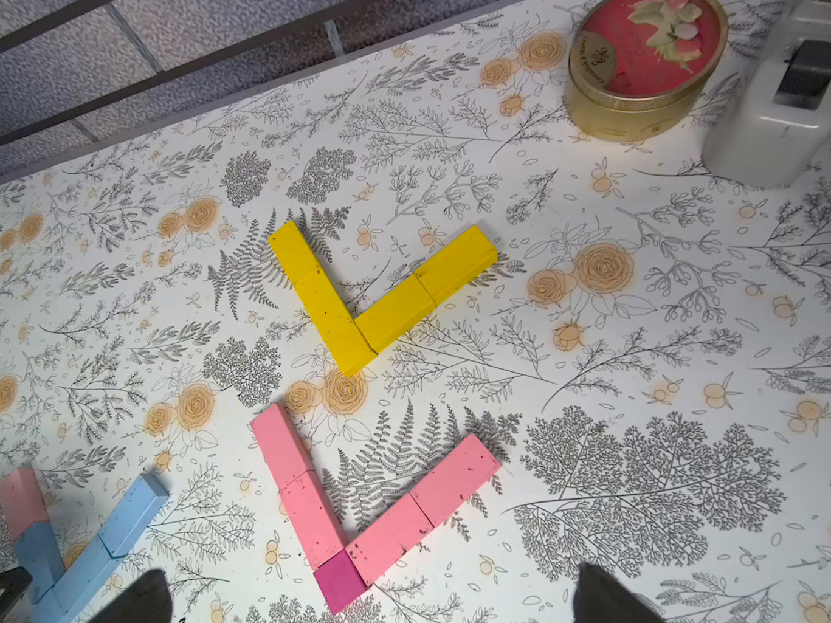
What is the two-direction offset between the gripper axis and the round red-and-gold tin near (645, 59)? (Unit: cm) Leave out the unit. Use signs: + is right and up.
+19.8, +13.6
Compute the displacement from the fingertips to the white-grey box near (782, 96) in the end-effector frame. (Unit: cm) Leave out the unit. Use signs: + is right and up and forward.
+25.9, +11.0, +24.0
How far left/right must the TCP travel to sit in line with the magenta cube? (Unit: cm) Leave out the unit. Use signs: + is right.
-2.0
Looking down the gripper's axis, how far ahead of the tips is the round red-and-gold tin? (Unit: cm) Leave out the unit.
29.5
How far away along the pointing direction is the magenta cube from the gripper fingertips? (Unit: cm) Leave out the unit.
13.1
